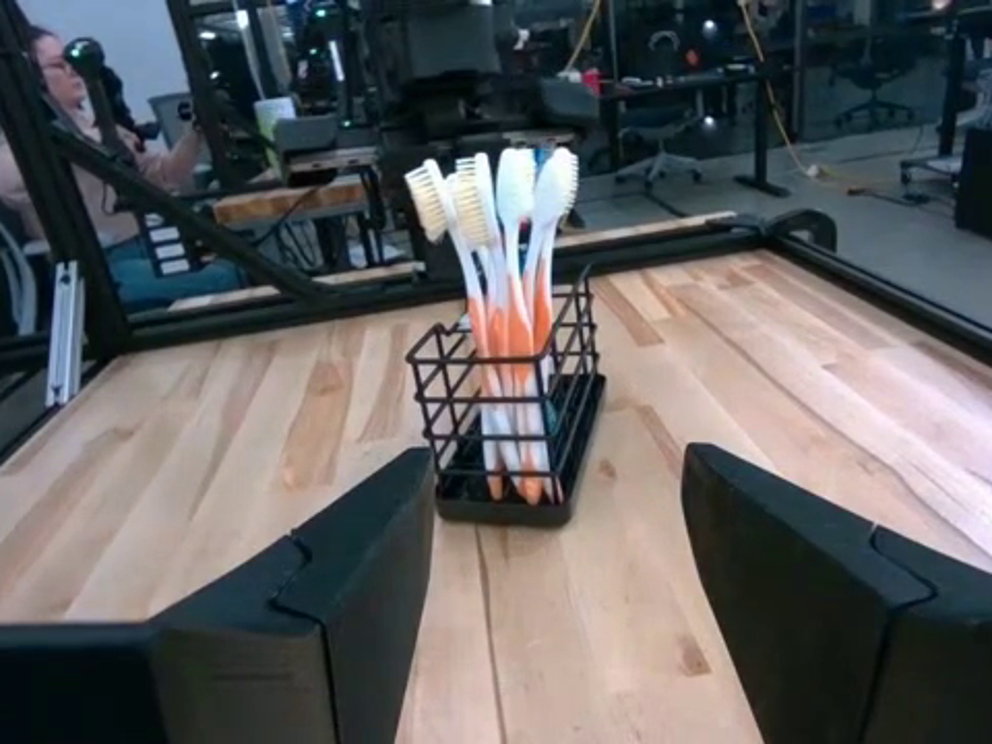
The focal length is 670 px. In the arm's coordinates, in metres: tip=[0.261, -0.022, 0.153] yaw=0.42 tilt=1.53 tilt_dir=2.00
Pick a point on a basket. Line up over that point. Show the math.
Basket: pixel (511, 422)
Where the gripper would land: below the image
Gap right in the image ≈ -0.024 m
Gap up in the image ≈ 0.212 m
Image right, in the arm's axes = (cos(yaw), sin(yaw)) = (cos(0.42), sin(0.42)) = (0.913, 0.408)
Image up, in the arm's axes = (-sin(yaw), cos(yaw)) = (-0.408, 0.913)
Move = gap right * image right + gap up * image up = -0.024 * (0.913, 0.408) + 0.212 * (-0.408, 0.913) = (-0.108, 0.184) m
New position = tip + move = (0.261, -0.022) + (-0.108, 0.184) = (0.153, 0.162) m
Distance to move = sqrt((-0.108)^2 + 0.184^2) = 0.213 m
Lined up already (within 0.02 m)? 0.213 >= 0.02, so no
